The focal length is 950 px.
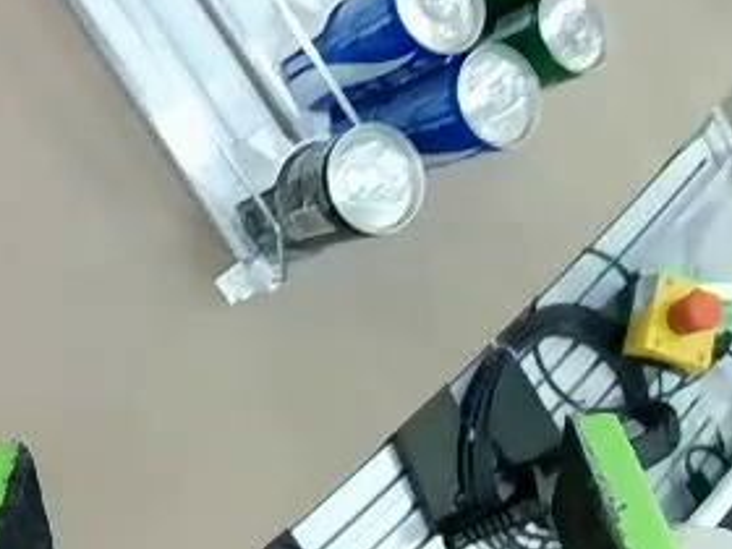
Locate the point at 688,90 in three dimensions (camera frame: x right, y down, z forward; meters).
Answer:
(0.272, -0.147, 0.751)

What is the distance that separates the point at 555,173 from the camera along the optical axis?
666mm

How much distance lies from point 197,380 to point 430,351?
0.16 meters

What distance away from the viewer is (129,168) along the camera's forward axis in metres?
0.51

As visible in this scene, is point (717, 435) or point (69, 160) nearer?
point (69, 160)

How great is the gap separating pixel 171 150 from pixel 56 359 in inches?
5.21

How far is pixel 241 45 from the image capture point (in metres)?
0.54

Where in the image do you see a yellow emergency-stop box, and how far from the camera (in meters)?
[681,317], 0.808 meters

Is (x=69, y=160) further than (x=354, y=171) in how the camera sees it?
Yes

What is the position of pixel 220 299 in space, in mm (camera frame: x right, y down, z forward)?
(-82, 14, 534)

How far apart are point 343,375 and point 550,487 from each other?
0.29 m

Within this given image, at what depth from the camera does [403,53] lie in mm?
457

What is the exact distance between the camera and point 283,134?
1.812ft

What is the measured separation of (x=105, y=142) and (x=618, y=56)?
1.344 feet

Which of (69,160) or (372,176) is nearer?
(372,176)

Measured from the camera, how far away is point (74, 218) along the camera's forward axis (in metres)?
0.49

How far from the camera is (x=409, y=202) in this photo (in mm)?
450

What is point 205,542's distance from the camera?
51.9 cm
